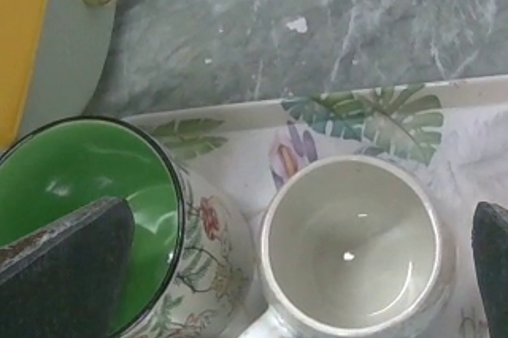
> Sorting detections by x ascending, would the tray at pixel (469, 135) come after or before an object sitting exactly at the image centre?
after
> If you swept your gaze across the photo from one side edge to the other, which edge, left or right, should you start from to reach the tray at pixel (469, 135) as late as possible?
left
